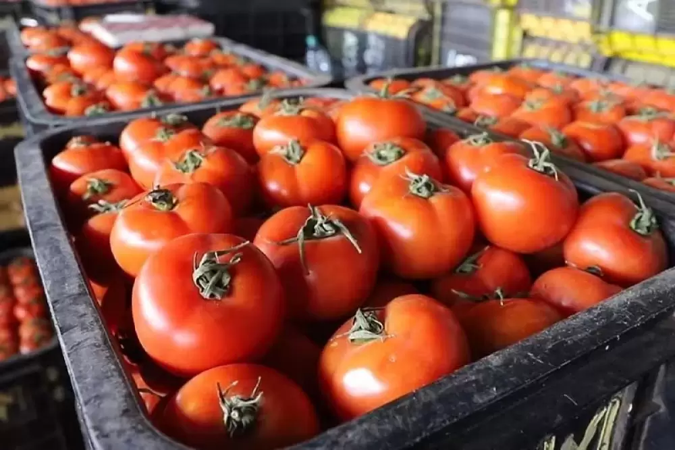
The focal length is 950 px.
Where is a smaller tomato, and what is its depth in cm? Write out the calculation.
Location: (572, 289)
Endpoints: (532, 288), (619, 291)
Apparent size = √((619 - 532)² + (291 - 288)²) = 87 px
Physical size ≈ 6.0 cm
Depth = focal length × physical size / apparent size = 950 × 6.0 / 87 = 65.5 cm
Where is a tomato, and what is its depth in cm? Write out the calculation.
Location: (240, 410)
Endpoints: (165, 410), (314, 411)
Apparent size = √((314 - 165)² + (411 - 410)²) = 149 px
Physical size ≈ 8.2 cm
Depth = focal length × physical size / apparent size = 950 × 8.2 / 149 = 52.3 cm
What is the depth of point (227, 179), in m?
0.72
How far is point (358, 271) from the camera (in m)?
0.62
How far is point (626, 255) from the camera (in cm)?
67.1
